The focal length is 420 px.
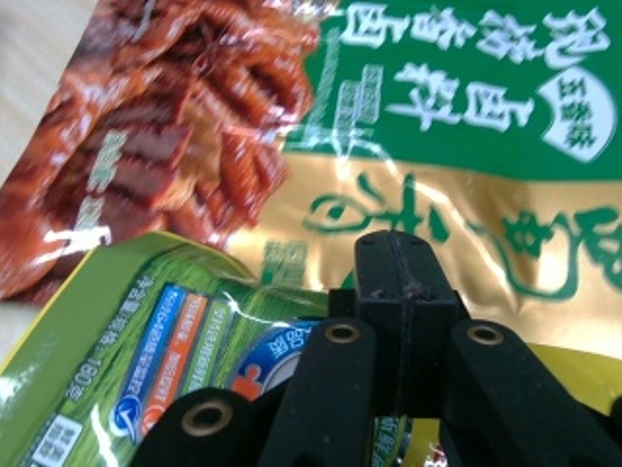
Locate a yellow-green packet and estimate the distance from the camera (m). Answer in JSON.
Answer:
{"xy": [127, 359], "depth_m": 0.102}

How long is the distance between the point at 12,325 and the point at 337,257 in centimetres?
10.0

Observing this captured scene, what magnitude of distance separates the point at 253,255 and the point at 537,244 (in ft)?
0.285

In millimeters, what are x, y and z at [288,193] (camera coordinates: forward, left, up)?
(137, 7, 13)

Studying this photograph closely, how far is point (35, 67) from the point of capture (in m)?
0.190

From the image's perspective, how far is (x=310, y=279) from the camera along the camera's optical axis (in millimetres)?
127

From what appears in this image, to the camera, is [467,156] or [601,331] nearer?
[601,331]

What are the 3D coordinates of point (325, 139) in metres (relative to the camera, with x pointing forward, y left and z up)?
(0.142, -0.005, 0.032)

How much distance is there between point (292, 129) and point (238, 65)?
0.128ft

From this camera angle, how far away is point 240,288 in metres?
0.109

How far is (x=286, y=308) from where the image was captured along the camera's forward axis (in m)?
0.087

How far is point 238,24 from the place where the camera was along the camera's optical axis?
0.173 meters

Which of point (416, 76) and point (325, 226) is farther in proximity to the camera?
point (416, 76)

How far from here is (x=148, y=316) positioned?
106mm

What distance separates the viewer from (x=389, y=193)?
13.4 centimetres

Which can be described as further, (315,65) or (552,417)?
(315,65)

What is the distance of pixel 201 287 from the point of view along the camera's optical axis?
0.108 meters

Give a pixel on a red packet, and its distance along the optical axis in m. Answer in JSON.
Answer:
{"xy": [156, 137], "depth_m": 0.150}

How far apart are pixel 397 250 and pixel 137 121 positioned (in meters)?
0.111
